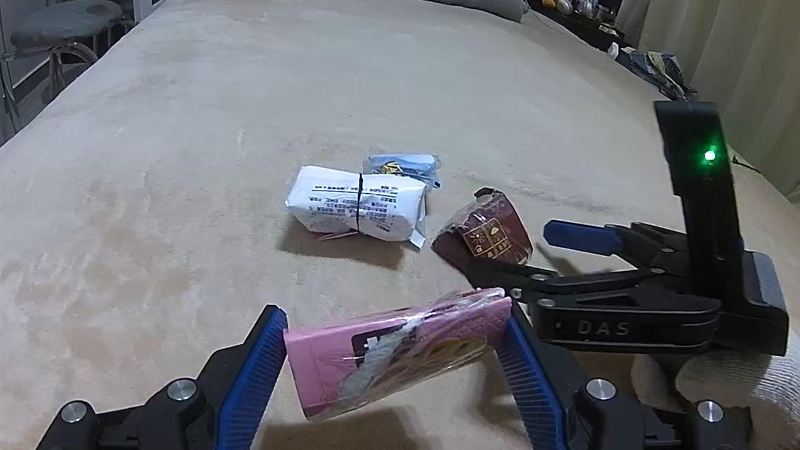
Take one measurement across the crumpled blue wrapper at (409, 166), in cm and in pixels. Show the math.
Actual span ≈ 4.7 cm
Edge pixels: (367, 157), (437, 172)
Span in the image = sqrt((437 - 367)^2 + (172 - 157)^2) = 72 px
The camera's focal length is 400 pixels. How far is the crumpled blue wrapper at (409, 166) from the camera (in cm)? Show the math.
Depth = focal length * actual span / span in the image = 400 * 4.7 / 72 = 26.1 cm
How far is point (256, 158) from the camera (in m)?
0.279
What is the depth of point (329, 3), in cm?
79.5
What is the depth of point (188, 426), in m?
0.063
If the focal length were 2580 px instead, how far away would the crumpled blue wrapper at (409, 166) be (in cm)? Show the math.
Depth = focal length * actual span / span in the image = 2580 * 4.7 / 72 = 168.4 cm
